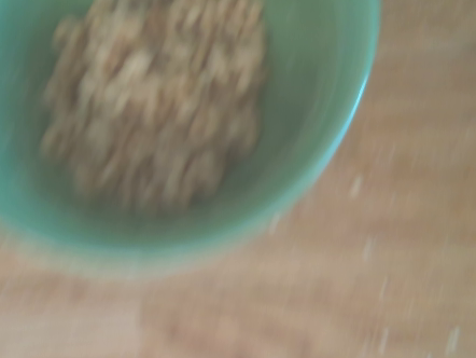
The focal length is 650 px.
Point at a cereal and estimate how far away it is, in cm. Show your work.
Location: (157, 88)
Edges: (52, 73), (261, 90)
Size in pixels = √((261 − 52)² + (90 − 73)²) = 210 px
Physical size ≈ 8.3 cm
Depth = focal length × physical size ÷ size in pixels = 650 × 8.3 ÷ 210 = 25.7 cm
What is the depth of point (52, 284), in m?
0.26
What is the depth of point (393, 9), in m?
0.28
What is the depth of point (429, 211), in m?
0.26
